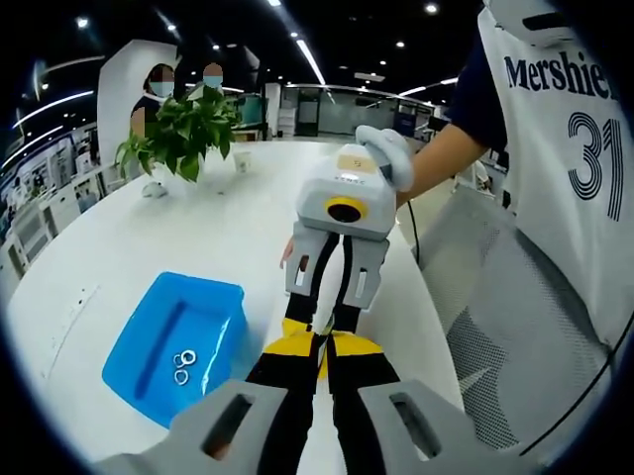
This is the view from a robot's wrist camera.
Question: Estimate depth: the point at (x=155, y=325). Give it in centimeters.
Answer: approx. 17.4 centimeters

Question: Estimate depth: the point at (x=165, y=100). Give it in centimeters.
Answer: approx. 40.2 centimeters

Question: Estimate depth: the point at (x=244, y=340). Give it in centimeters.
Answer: approx. 20.5 centimeters

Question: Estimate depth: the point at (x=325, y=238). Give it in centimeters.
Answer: approx. 18.2 centimeters

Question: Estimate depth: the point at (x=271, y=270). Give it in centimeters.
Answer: approx. 30.9 centimeters

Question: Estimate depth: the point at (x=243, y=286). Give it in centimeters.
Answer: approx. 27.7 centimeters

